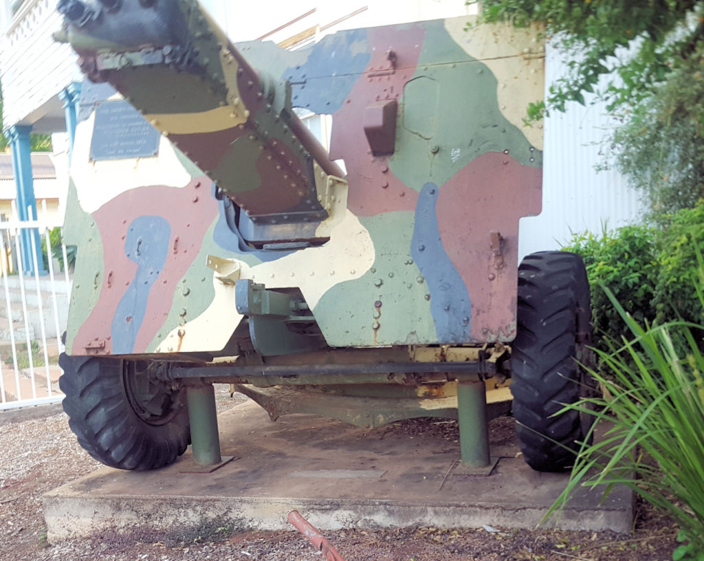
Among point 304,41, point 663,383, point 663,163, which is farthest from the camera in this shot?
point 304,41

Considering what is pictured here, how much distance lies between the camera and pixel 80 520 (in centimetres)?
389

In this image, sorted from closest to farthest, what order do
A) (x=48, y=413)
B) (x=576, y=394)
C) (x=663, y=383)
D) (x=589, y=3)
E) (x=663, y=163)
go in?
(x=589, y=3)
(x=663, y=383)
(x=576, y=394)
(x=663, y=163)
(x=48, y=413)

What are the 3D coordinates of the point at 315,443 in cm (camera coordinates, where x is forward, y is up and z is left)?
(468, -98, 22)

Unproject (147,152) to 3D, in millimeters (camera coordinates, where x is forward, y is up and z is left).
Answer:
(4008, 656, 1052)

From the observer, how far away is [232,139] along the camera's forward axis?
3061 mm

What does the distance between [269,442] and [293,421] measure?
58 cm

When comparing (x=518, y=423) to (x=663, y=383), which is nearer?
(x=663, y=383)

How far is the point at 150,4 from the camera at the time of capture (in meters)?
2.44

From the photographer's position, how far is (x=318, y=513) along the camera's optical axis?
347 centimetres

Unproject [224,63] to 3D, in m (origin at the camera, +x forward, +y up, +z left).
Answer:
(2.79, 0.78, 0.46)

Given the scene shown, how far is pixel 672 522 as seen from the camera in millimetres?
3115

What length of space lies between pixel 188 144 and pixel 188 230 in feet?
2.72

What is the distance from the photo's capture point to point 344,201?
3641mm

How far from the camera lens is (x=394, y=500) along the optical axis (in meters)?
3.39

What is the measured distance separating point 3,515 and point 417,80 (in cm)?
330

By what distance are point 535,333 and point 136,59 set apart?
189cm

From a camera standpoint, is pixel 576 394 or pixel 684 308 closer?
pixel 576 394

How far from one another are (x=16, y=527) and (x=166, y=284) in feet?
5.47

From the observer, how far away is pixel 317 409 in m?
4.46

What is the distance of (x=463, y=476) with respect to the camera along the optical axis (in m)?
3.66

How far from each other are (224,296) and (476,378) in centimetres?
121

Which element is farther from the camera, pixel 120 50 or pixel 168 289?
pixel 168 289
